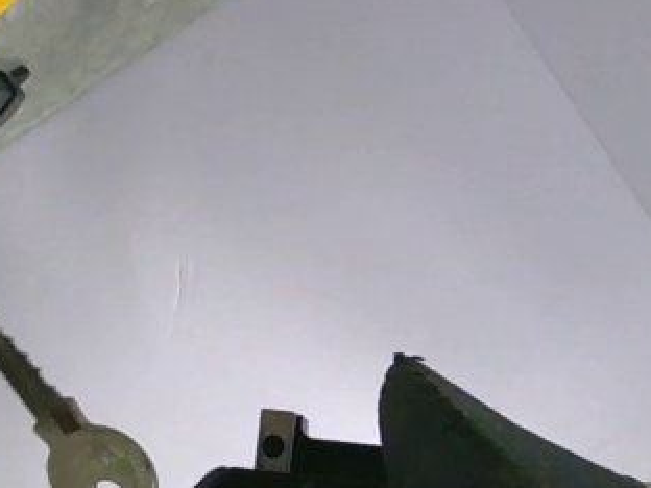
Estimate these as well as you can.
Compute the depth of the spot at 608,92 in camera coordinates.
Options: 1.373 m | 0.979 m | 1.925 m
0.979 m
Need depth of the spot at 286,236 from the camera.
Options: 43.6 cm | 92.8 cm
92.8 cm
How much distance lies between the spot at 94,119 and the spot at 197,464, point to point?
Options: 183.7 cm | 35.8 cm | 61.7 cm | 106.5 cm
35.8 cm
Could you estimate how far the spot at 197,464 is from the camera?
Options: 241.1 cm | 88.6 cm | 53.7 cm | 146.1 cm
88.6 cm
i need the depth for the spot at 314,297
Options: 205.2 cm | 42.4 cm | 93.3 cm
93.3 cm
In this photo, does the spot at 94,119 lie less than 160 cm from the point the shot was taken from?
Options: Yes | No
Yes
